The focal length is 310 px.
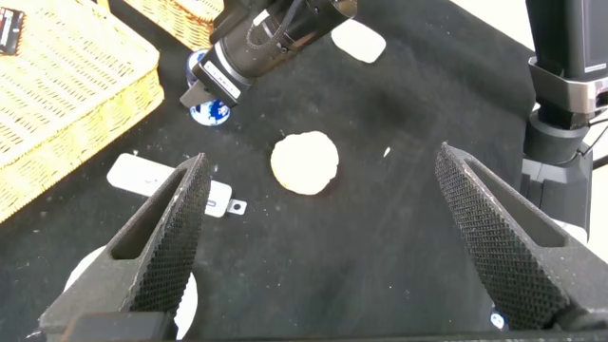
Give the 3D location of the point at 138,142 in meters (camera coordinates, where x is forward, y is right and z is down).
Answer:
(0.355, -0.186, -0.031)

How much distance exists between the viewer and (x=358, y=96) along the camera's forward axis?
0.475 m

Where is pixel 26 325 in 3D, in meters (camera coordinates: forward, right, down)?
(0.253, -0.226, 0.129)

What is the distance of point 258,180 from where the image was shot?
0.369 meters

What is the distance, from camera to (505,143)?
0.497 m

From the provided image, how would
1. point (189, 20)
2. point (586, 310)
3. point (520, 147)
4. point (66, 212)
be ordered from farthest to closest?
point (520, 147) > point (189, 20) > point (66, 212) > point (586, 310)

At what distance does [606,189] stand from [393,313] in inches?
18.72

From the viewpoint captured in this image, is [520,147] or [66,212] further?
[520,147]

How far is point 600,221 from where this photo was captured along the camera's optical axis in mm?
477

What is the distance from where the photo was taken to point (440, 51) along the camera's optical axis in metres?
0.575

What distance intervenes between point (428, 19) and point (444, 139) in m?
0.303

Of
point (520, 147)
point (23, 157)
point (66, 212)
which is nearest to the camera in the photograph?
point (23, 157)

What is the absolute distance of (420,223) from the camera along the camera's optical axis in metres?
0.391

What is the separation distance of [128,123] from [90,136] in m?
0.048

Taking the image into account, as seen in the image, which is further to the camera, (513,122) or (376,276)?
(513,122)

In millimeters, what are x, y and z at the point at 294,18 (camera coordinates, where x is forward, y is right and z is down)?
(233, -3, -115)

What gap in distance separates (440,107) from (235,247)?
0.394m

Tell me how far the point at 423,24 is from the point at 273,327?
60.8 centimetres

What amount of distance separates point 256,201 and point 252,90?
16.8 cm

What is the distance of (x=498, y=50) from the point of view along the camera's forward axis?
61.8 cm

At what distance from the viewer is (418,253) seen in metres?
0.371

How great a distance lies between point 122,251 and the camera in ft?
0.256

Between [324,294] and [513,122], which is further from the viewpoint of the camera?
[513,122]
